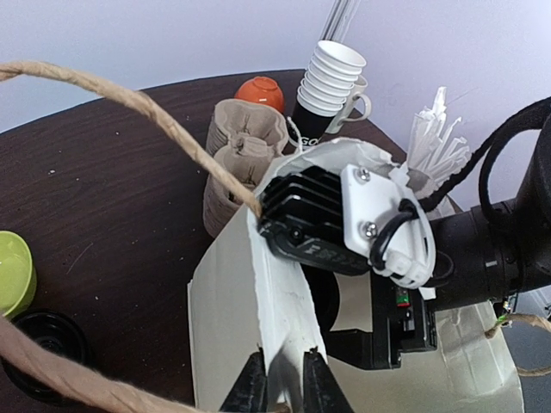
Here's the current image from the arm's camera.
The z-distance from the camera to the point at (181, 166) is 44.9 cm.
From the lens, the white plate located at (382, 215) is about 10.7 cm away.
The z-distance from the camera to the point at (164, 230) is 37.1 cm.
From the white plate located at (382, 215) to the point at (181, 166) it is 40.6 cm.
